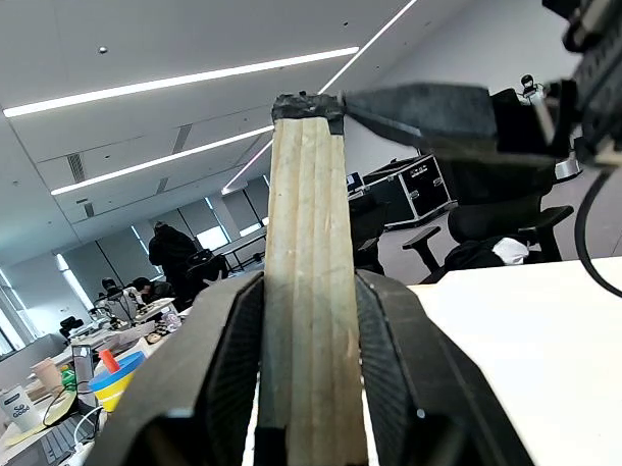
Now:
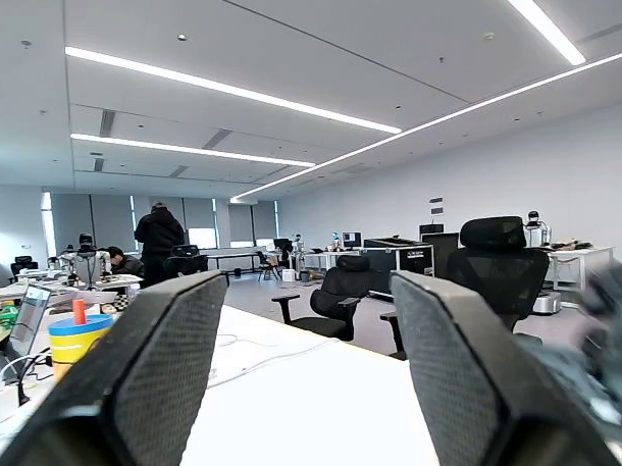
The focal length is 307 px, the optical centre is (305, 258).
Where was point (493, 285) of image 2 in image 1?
[505, 168]
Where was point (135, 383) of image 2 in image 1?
on the gripper
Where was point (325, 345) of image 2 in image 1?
hidden
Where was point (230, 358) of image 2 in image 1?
hidden
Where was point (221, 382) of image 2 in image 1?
hidden
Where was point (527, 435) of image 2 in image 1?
on the gripper
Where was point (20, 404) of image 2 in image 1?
hidden
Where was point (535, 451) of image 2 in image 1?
on the gripper
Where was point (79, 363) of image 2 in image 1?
on the gripper
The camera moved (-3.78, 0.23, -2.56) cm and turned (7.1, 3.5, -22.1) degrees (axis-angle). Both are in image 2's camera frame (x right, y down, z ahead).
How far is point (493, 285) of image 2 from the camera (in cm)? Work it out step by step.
In image 1: (505, 168)
Lens distortion: small
Corrected for the turn = (505, 168) rotated by (-7.1, -3.5, 22.1) degrees = (488, 283)
Parallax in x = 488 - 493 = -5 px, too small to triangulate
Estimated depth ≈ 142.7 cm
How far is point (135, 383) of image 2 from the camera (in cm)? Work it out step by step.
In image 1: it moves with the camera, so can't triangulate
Estimated depth ≈ 5.5 cm
